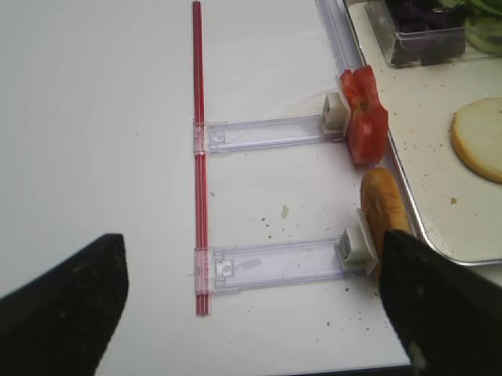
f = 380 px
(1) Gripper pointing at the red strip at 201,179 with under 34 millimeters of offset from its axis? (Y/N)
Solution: N
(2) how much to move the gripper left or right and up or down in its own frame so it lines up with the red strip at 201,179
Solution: To center the red strip at 201,179 on the tool axis, the gripper moves 0.045 meters left and 0.067 meters down.
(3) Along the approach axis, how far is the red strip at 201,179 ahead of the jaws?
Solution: The fingertips would draw even with the red strip at 201,179 after a forward move of 0.224 meters.
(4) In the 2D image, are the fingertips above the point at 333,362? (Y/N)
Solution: Y.
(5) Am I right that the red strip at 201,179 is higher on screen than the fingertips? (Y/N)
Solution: Y.
